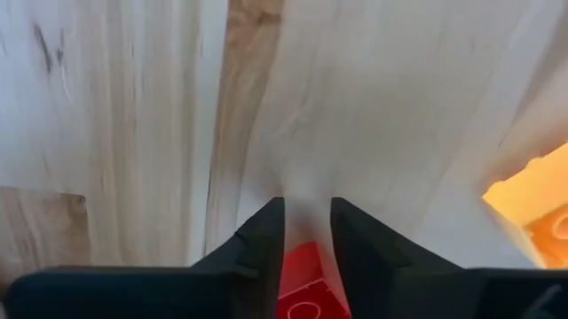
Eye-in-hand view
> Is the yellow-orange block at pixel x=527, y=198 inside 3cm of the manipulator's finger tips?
no
